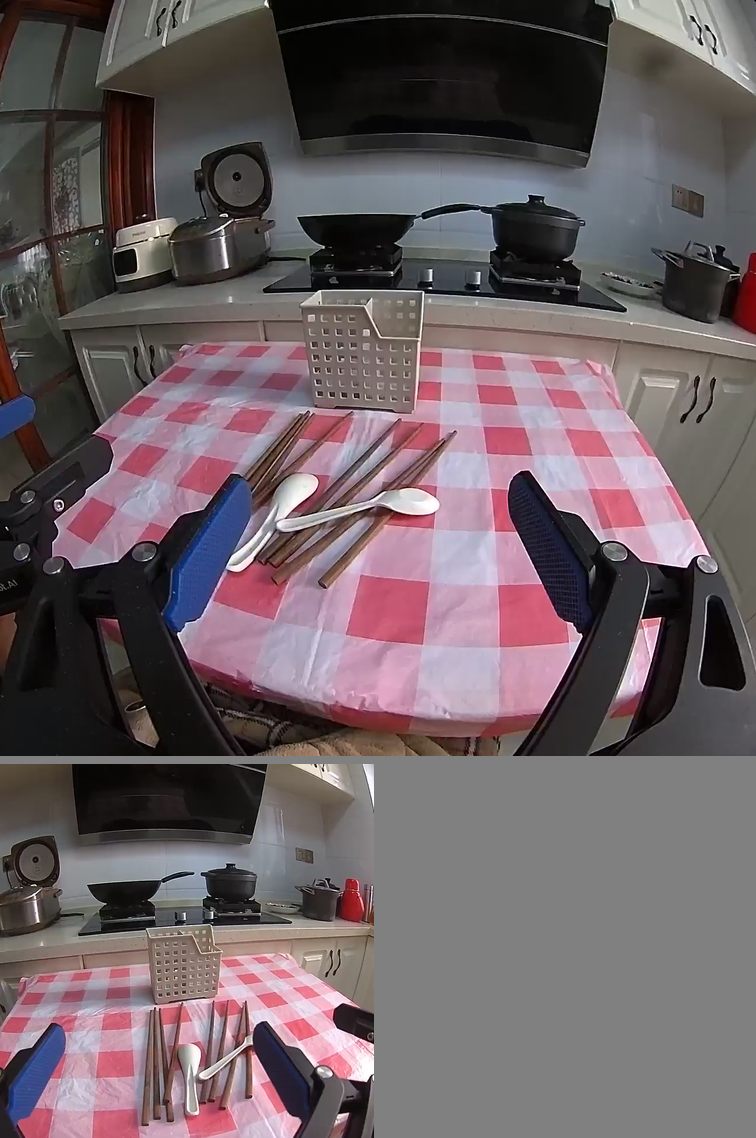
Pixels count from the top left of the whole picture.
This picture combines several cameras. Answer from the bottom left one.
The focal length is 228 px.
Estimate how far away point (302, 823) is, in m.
1.134
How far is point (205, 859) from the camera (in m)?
1.166
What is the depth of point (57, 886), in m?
1.107
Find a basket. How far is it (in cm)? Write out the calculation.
Pixel: (183, 970)
Endpoints: (149, 967), (221, 959)
Apparent size = √((221 − 149)² + (967 − 959)²) = 72 px
True size ≈ 14.7 cm
Depth = focal length × true size ÷ apparent size = 228 × 14.7 ÷ 72 = 46.5 cm
